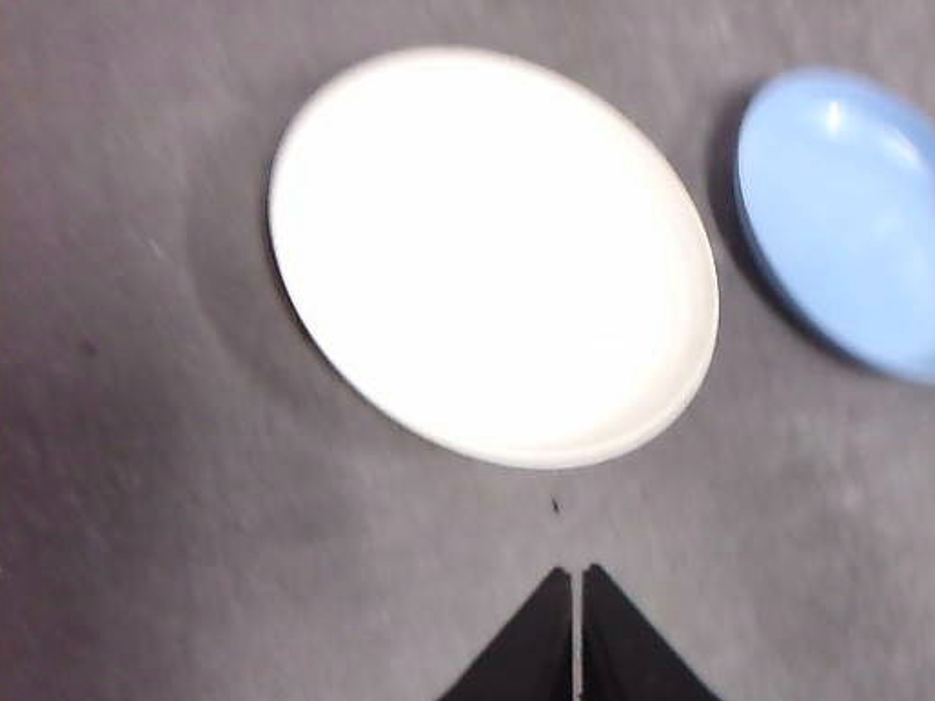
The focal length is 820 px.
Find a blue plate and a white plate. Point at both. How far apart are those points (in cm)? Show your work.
Blue plate: at (874, 224), depth ≈ 49.6 cm
White plate: at (494, 251), depth ≈ 37.6 cm
Difference across the image ≈ 21.9 cm
Depth difference = 49.6 − 37.6 = 12.0 cm
Total distance = √(difference across the image² + depth difference²) = √(21.9² + 12.0²) = 25.0 cm
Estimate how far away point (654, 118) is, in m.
0.456
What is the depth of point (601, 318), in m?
0.383
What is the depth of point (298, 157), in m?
0.329
